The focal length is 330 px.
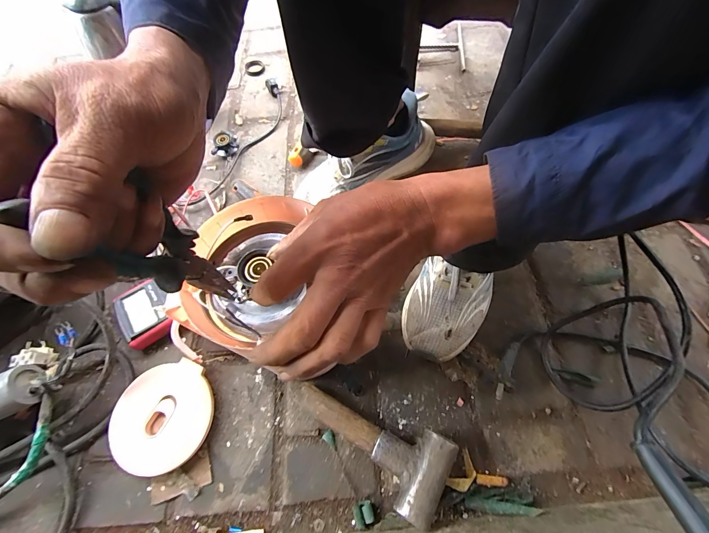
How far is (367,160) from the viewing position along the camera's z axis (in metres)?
0.493

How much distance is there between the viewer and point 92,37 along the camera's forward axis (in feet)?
1.881

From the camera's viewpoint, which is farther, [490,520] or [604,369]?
[604,369]

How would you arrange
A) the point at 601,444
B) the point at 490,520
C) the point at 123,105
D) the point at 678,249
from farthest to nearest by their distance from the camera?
the point at 678,249, the point at 601,444, the point at 490,520, the point at 123,105

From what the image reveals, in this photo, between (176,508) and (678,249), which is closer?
(176,508)

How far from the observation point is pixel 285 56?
755mm

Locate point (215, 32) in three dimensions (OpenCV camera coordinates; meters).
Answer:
(-0.099, -0.166, 0.233)

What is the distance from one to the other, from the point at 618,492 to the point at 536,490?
9.2 centimetres

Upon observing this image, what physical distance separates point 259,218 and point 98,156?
0.665 feet

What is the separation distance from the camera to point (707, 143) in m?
0.177

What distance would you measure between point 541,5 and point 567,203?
0.380ft

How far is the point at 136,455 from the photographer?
0.394 meters

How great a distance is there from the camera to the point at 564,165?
200mm

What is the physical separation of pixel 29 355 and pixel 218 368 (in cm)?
24.2

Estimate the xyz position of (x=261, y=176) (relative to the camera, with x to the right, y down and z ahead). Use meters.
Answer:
(-0.173, -0.167, 0.612)

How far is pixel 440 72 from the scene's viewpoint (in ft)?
2.445

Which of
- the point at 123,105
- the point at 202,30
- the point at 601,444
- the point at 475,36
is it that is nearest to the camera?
the point at 123,105

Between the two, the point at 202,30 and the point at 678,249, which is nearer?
the point at 202,30

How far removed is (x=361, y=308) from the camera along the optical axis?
0.222 meters

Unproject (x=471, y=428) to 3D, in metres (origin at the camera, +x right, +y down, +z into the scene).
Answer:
(0.145, 0.201, 0.408)

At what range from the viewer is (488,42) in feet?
2.613

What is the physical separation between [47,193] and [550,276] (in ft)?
1.838

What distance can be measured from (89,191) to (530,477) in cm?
48.2
